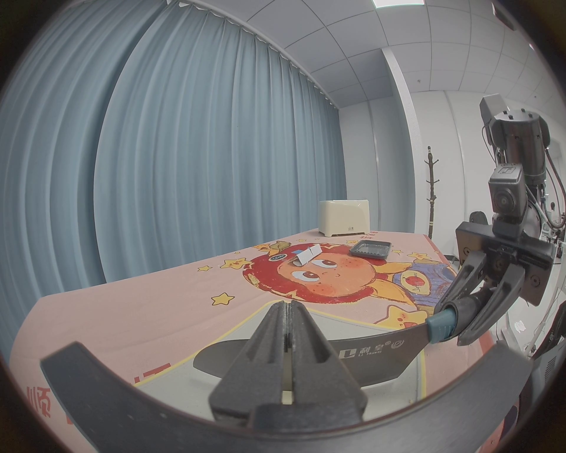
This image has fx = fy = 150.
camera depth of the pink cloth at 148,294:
0.21 m
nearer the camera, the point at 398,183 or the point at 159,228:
the point at 159,228
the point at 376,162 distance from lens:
2.33 m
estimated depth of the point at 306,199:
1.72 m
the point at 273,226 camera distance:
1.37 m
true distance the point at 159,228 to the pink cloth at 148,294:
0.68 m
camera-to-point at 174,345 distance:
0.12 m
